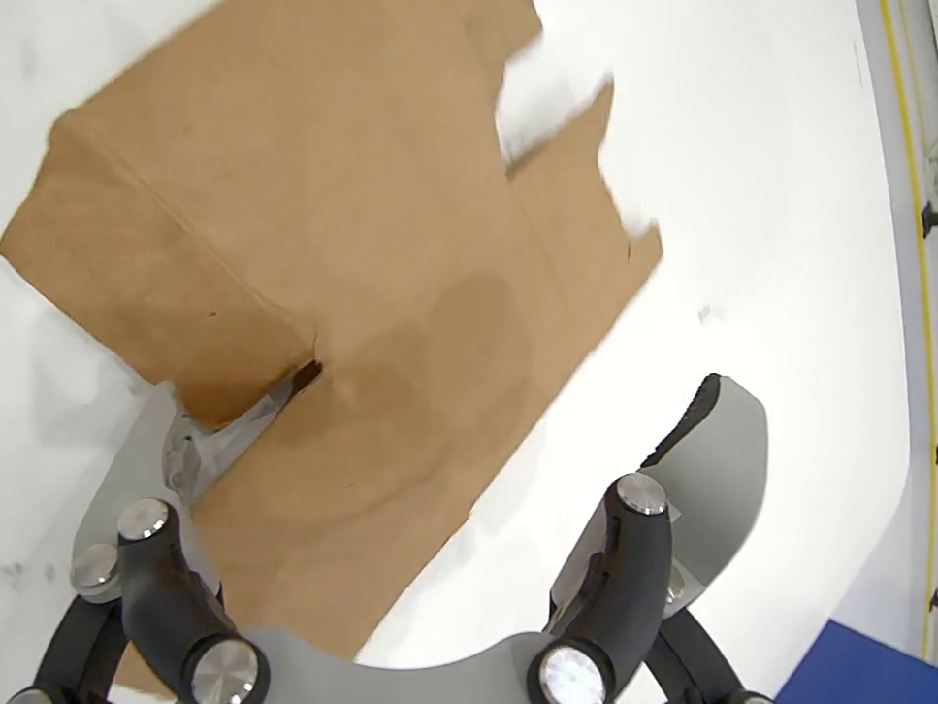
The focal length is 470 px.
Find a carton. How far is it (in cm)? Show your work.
Pixel: (368, 247)
Edge pixels: (188, 24), (504, 462)
Apparent size = √((504 - 188)² + (462 - 24)²) = 540 px
Real size ≈ 15.8 cm
Depth = focal length · real size / apparent size = 470 · 15.8 / 540 = 13.8 cm
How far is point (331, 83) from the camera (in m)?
0.13
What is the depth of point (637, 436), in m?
0.21
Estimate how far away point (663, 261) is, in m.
0.20
